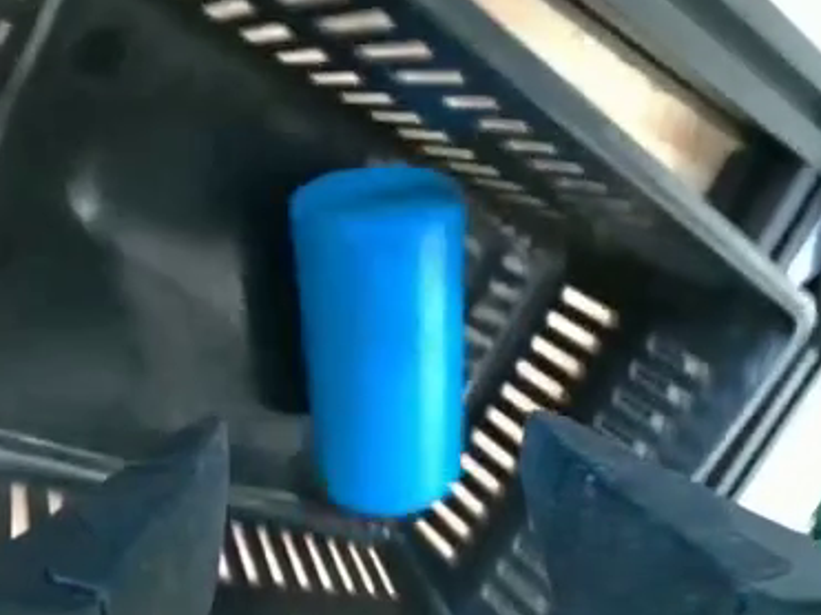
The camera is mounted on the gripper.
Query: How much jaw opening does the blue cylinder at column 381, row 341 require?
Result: To fit around the blue cylinder at column 381, row 341, the fingers should spread 0.033 m.
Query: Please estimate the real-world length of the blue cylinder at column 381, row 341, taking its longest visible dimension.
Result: In real life, the blue cylinder at column 381, row 341 is about 0.071 m long.
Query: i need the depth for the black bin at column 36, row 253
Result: The image puts the black bin at column 36, row 253 at a depth of 0.122 m.
